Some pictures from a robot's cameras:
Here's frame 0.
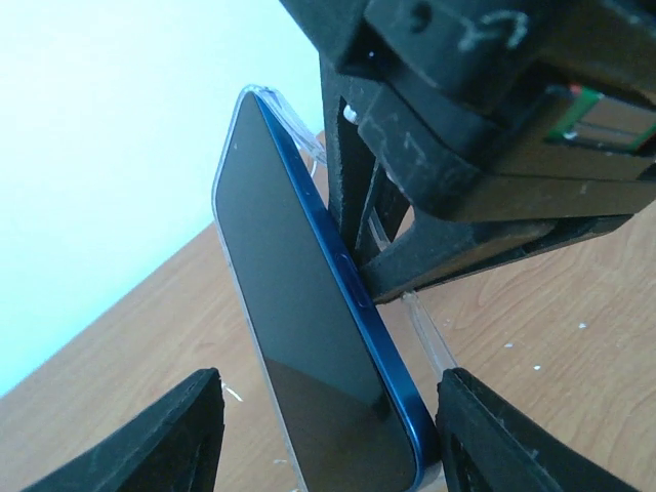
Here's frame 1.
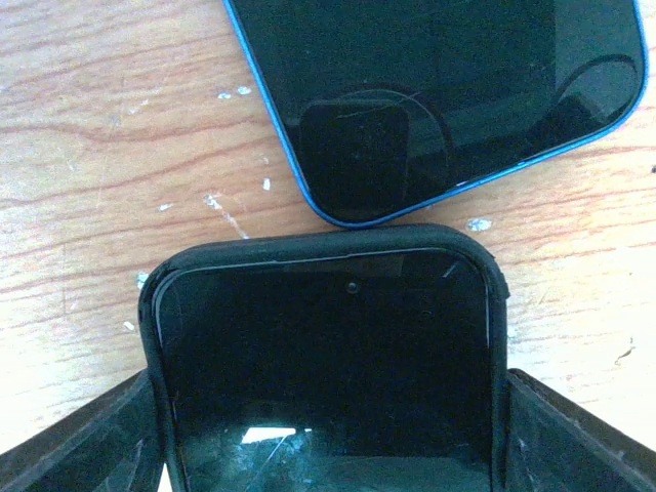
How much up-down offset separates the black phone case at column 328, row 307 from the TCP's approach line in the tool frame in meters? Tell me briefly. Estimate: 0.027 m up.
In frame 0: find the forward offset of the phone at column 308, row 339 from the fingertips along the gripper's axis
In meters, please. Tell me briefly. Around 0.031 m forward.
